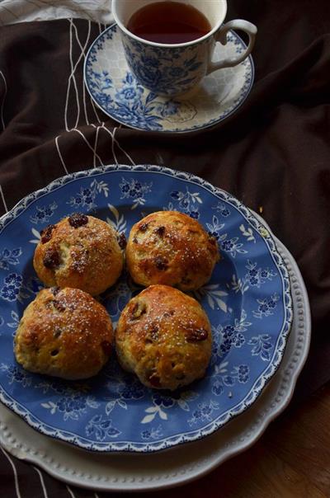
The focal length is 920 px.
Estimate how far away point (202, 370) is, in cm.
64.8
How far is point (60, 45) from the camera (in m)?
0.830
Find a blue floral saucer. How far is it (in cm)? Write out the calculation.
Position in the image: (155, 106)
Edge pixels: (86, 82), (246, 96)
Size in pixels = √((246 − 86)² + (96 − 82)²) = 161 px
Physical size ≈ 13.9 cm
Depth = focal length × physical size ÷ size in pixels = 920 × 13.9 ÷ 161 = 79.4 cm
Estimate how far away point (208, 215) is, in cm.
72.3
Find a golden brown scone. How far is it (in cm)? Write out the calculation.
Position in the image: (164, 338)
Edge pixels: (146, 288), (181, 385)
Size in pixels = √((181 − 146)² + (385 − 288)²) = 103 px
Physical size ≈ 7.2 cm
Depth = focal length × physical size ÷ size in pixels = 920 × 7.2 ÷ 103 = 64.3 cm
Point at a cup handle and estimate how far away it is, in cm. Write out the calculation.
Position in the image: (223, 41)
Edge pixels: (208, 73), (247, 21)
Size in pixels = √((247 − 208)² + (73 − 21)²) = 65 px
Physical size ≈ 5.5 cm
Depth = focal length × physical size ÷ size in pixels = 920 × 5.5 ÷ 65 = 77.8 cm
